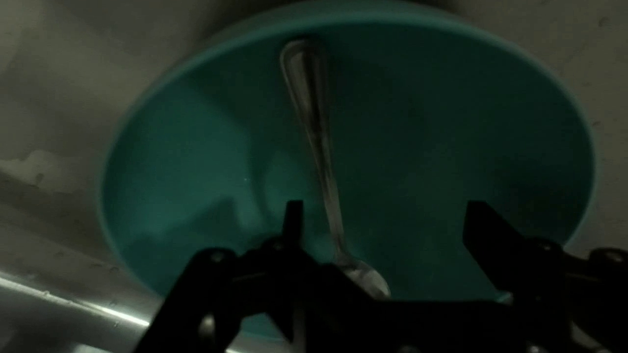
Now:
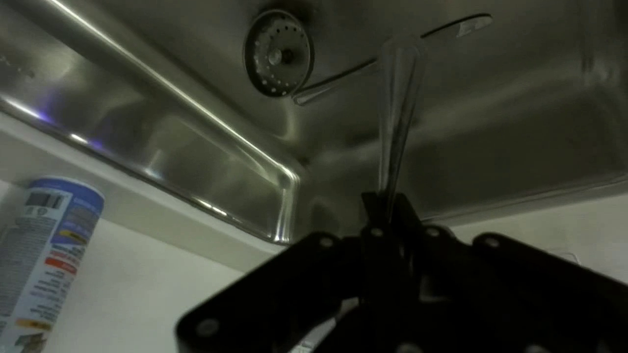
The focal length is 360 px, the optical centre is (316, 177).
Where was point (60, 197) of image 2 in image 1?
out of view
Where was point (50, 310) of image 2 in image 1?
out of view
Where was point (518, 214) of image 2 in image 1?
out of view
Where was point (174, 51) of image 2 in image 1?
out of view
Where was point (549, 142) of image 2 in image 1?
out of view
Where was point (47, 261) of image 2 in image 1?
out of view
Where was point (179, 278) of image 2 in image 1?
out of view
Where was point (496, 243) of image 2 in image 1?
on the gripper
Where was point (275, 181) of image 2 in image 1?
out of view
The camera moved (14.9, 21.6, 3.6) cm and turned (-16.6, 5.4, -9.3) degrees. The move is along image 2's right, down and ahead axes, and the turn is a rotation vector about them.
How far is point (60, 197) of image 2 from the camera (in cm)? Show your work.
Same point in image 1: out of view, so can't triangulate
Depth ≈ 36.6 cm
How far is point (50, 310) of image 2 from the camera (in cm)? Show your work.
Same point in image 1: out of view, so can't triangulate
Depth ≈ 33.9 cm
